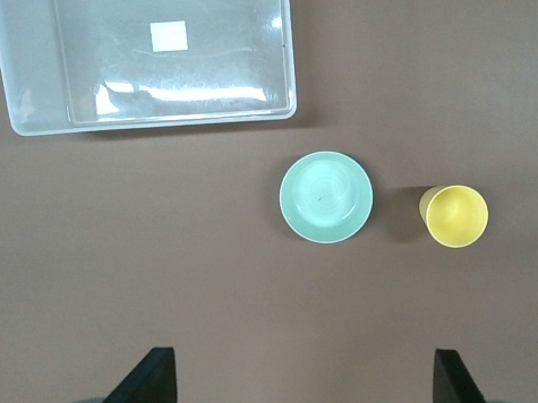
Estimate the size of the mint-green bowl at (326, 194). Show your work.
True size ≈ 12.1 cm
Edges: (280, 197), (372, 197)
Apparent size = 372 − 280 = 92 px
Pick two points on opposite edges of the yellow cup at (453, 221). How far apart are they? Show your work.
True size ≈ 7.5 cm
Edges: (453, 186), (453, 247)
Apparent size = 247 − 186 = 61 px
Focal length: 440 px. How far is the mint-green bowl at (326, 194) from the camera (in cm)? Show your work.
Distance = focal length × true size ÷ apparent size = 440 × 12.1 ÷ 92 = 57.9 cm
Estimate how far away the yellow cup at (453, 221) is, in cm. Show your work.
Distance = focal length × true size ÷ apparent size = 440 × 7.5 ÷ 61 = 54.1 cm
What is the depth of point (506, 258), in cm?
62.7
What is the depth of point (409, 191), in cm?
60.9
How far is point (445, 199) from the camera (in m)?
0.560
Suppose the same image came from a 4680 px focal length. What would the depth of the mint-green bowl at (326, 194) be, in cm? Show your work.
Distance = focal length × true size ÷ apparent size = 4680 × 12.1 ÷ 92 = 615.5 cm
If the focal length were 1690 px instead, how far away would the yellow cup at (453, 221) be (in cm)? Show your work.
Distance = focal length × true size ÷ apparent size = 1690 × 7.5 ÷ 61 = 207.8 cm
